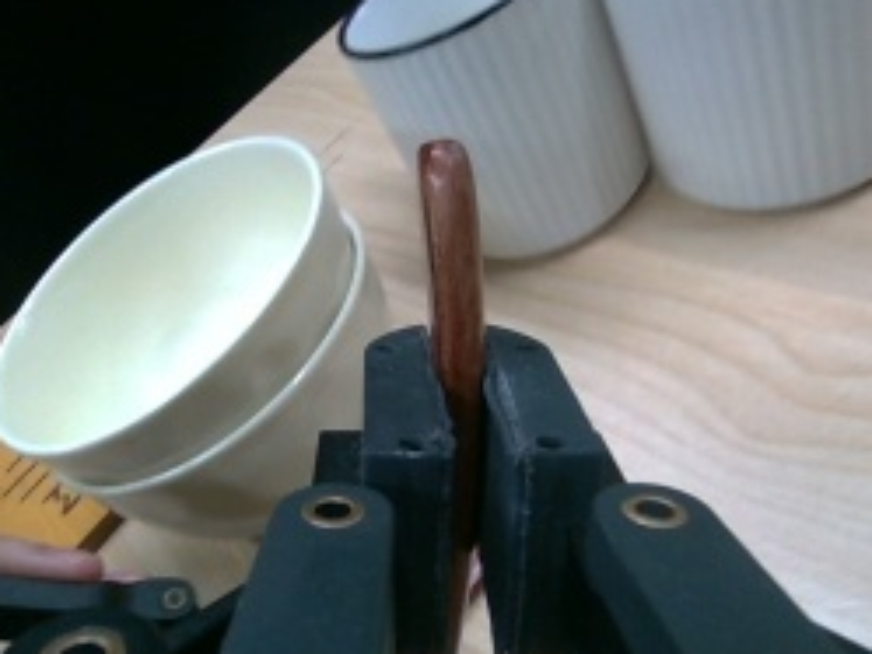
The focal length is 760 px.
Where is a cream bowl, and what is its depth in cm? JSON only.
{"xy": [211, 498], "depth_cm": 20.6}
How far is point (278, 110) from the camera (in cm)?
52.6
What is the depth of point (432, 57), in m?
0.227
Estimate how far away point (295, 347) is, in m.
0.196
